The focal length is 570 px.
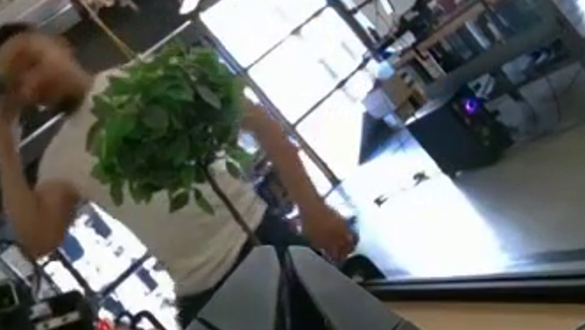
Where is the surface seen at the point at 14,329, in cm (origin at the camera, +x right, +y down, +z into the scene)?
(-27.9, 16.5, 55.0)

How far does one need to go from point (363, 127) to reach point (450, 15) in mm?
1246

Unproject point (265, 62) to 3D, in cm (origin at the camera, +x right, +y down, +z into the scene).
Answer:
(-17.3, -61.8, 349.9)

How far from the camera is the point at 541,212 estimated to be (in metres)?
1.989

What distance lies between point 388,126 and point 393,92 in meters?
0.249

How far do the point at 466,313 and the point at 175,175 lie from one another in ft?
1.096

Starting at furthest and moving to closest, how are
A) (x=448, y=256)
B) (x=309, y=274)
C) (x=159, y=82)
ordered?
(x=448, y=256) → (x=159, y=82) → (x=309, y=274)

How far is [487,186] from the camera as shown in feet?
7.975

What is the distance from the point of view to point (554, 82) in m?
2.686

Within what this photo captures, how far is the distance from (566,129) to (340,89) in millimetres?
1549

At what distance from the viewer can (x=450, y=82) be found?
2.613 meters

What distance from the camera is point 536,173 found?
2.243 meters

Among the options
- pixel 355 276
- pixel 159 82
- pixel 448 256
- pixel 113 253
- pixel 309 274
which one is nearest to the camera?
pixel 309 274

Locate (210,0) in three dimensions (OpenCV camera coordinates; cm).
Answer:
(-48.3, -95.6, 334.5)

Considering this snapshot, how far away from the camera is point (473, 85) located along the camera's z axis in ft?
8.366

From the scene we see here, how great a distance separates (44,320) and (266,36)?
3077mm

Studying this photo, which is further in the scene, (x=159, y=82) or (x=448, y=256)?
(x=448, y=256)

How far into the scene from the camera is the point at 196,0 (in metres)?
3.194

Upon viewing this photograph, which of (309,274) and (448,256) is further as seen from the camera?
(448,256)

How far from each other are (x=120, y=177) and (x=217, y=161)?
11.1cm

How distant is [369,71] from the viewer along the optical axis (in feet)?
12.025

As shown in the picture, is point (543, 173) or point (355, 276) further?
point (543, 173)

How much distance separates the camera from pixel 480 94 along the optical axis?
8.480ft
